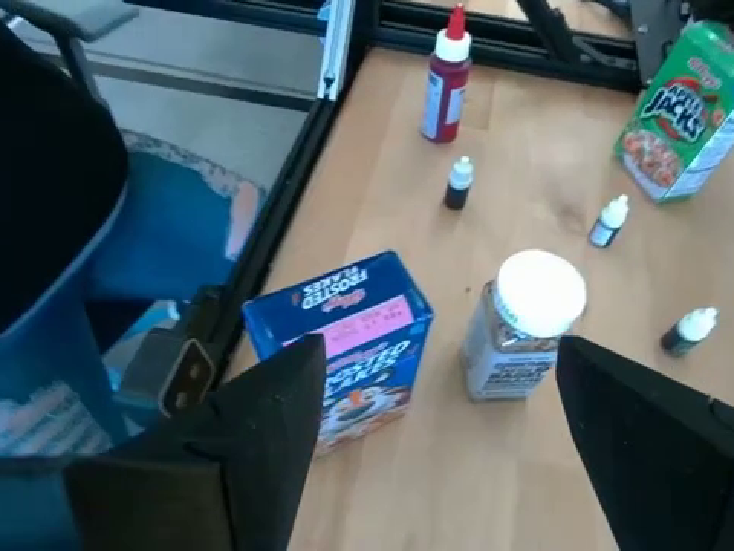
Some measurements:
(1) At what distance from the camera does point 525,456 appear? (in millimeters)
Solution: 297
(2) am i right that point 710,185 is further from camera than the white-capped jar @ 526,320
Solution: Yes
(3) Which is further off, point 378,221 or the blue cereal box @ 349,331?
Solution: point 378,221
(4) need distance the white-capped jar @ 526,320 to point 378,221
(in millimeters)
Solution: 192
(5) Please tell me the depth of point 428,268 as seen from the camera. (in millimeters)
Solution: 377
